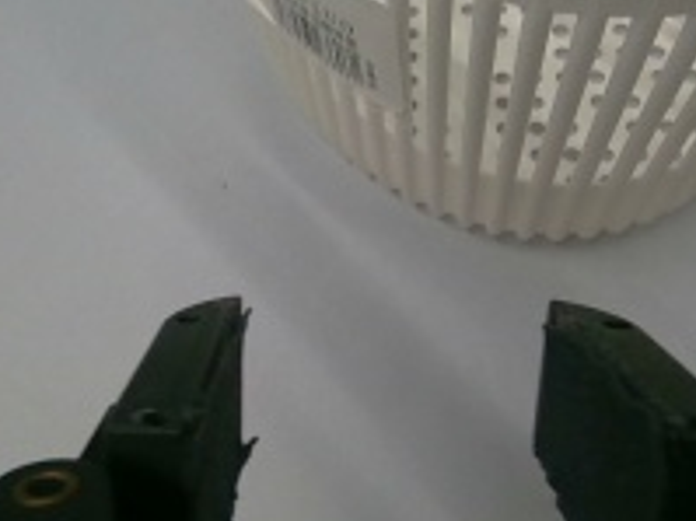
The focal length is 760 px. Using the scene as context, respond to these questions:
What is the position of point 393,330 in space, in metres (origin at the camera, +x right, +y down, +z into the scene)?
(0.011, 0.017, 0.186)

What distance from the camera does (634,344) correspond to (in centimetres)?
8.9

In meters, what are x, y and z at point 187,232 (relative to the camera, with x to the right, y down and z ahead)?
(-0.043, -0.007, 0.204)

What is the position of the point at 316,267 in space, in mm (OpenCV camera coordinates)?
(-8, 2, 196)

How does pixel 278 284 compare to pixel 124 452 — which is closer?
pixel 124 452

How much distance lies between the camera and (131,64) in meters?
0.23

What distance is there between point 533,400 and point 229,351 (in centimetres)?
10.5

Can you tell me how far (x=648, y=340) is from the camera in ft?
0.29

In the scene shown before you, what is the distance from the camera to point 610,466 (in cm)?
8.1

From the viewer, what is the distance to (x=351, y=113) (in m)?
0.18

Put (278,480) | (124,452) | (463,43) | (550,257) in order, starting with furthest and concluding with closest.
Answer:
(550,257), (278,480), (463,43), (124,452)

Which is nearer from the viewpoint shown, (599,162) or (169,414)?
(169,414)

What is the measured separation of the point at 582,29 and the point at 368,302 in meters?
0.09

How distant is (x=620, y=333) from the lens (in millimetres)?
92

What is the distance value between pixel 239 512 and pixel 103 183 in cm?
10.1

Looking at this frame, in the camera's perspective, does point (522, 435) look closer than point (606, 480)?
No

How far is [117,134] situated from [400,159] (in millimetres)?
91

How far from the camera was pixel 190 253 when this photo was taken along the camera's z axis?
0.20 m

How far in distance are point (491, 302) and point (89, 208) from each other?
0.11 meters

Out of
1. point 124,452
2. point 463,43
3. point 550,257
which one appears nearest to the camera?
point 124,452

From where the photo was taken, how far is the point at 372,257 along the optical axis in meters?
0.20

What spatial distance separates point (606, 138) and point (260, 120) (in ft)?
0.34

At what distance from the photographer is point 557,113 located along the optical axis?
141 millimetres
